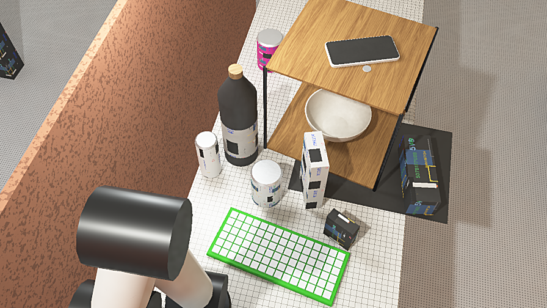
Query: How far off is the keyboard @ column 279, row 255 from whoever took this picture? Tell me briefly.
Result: That's 1122 millimetres.
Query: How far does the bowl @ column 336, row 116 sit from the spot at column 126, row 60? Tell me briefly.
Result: Looks like 562 millimetres.
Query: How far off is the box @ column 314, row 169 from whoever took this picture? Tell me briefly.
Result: I'd estimate 1057 millimetres.
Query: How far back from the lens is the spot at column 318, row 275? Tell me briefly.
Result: I'd say 1097 millimetres.
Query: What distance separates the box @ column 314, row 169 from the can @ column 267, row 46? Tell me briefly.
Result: Straight line: 462 millimetres.
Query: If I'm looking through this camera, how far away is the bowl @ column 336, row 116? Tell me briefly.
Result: Somewhere near 1354 millimetres.
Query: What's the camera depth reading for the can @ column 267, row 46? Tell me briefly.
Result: 1364 millimetres or so.
